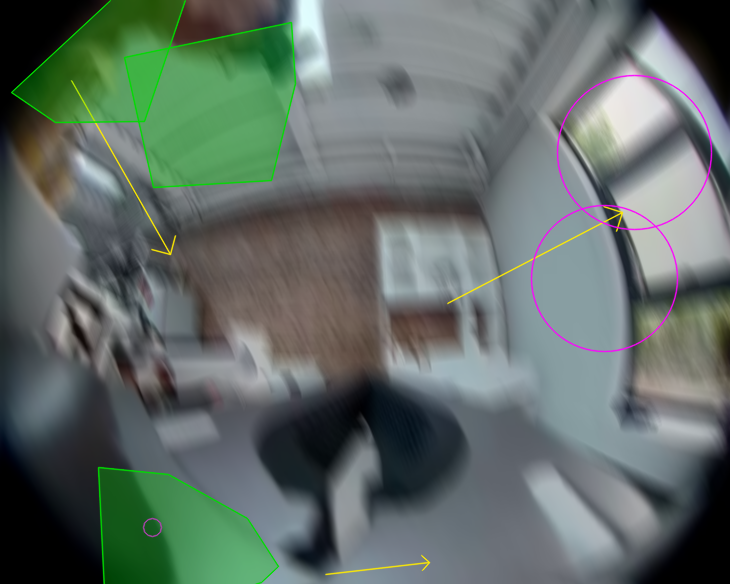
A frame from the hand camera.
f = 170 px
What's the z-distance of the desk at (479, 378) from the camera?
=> ~0.86 m.
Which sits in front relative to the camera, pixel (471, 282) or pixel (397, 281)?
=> Pixel (397, 281).
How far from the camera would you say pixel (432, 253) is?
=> ~1.54 m.
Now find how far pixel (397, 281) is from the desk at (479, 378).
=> ~0.86 m.
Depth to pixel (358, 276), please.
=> ~1.61 m.
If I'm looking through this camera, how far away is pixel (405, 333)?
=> ~1.52 m.
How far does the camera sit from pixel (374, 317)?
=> ~1.55 m.
